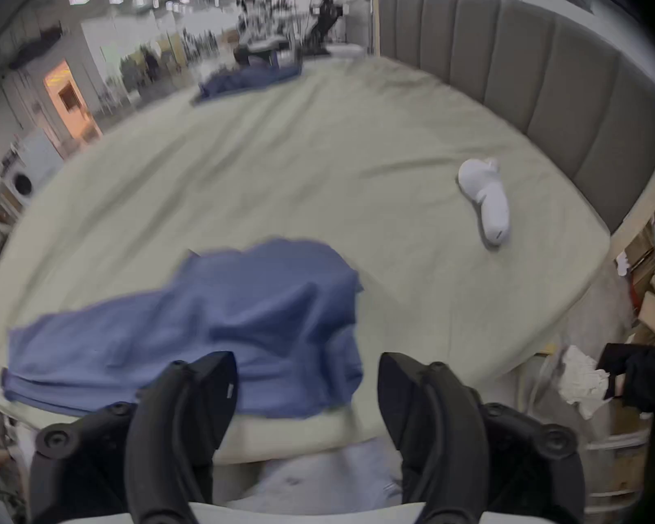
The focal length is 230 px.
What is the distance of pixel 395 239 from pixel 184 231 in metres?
0.249

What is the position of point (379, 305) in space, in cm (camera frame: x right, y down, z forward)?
(4.6, 3.8, 20.0)

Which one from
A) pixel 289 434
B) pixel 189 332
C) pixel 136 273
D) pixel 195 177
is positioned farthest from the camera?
pixel 195 177

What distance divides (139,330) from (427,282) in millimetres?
266

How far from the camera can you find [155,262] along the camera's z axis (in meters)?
0.227

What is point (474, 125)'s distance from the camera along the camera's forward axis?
389 millimetres

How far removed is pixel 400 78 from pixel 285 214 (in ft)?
2.173

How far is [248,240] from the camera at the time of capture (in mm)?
240

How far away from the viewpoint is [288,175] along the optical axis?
29.5 centimetres

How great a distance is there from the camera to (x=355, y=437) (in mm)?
145

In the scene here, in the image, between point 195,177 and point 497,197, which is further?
point 195,177

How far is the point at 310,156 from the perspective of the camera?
317mm

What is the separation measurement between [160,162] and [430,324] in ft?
1.671

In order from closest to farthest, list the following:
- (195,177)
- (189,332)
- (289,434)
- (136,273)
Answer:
1. (289,434)
2. (189,332)
3. (136,273)
4. (195,177)

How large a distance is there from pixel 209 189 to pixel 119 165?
1.205ft

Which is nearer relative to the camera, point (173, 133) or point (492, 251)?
point (492, 251)

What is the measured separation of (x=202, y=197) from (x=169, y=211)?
54 mm

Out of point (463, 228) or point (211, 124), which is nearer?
point (463, 228)

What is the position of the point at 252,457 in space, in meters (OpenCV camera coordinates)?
(-0.056, 0.159, 0.137)

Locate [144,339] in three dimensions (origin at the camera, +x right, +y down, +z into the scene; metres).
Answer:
(-0.153, 0.067, 0.148)

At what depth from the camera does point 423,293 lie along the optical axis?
0.204m

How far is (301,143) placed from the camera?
338 millimetres

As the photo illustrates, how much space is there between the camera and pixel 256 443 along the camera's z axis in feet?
0.460
